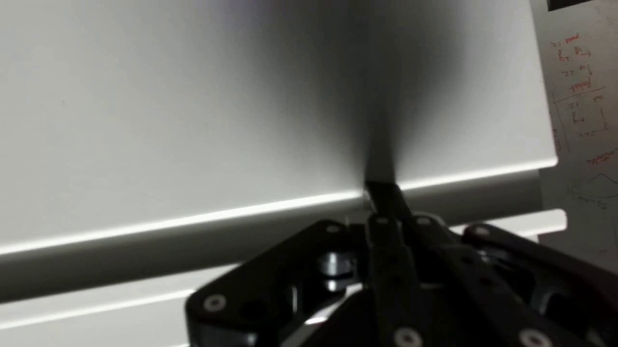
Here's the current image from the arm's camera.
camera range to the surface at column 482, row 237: 11.8cm
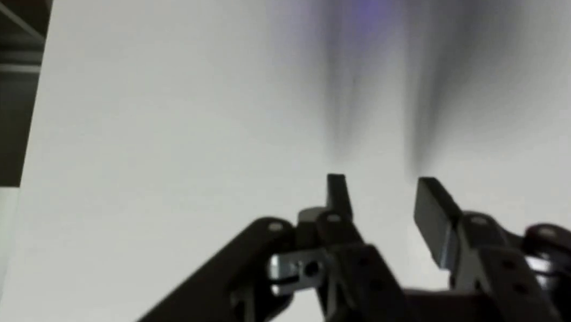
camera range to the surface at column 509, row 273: 9.2cm
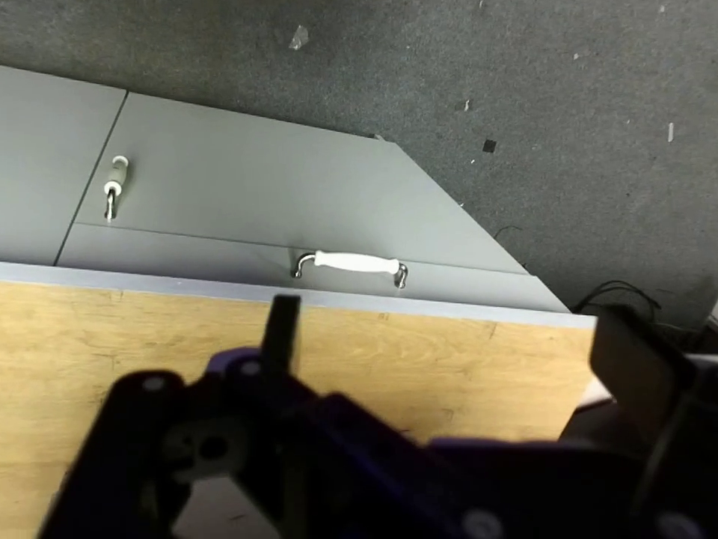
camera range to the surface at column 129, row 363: 48.4cm
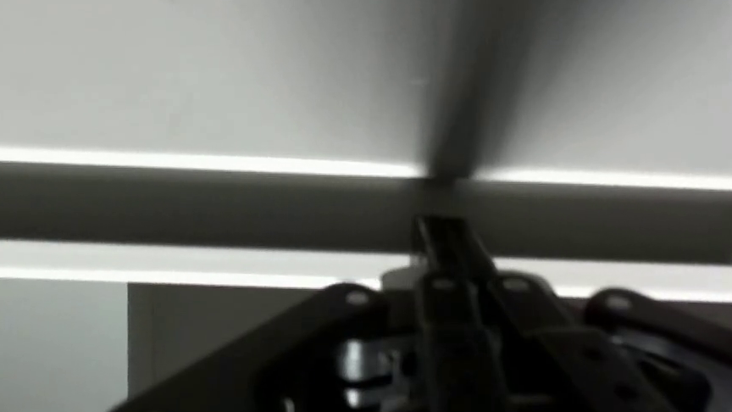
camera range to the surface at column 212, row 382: 9.4cm
